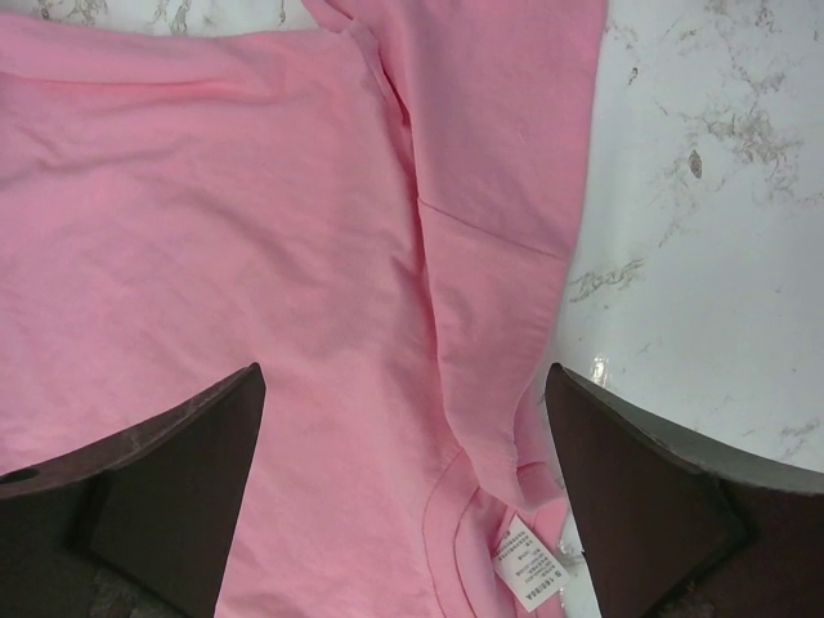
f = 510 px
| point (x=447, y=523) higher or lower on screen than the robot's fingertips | lower |
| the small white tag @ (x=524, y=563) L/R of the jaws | right |
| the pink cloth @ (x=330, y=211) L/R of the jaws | left |
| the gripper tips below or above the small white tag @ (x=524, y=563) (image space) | above |
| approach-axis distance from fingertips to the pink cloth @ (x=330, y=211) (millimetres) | 155 |
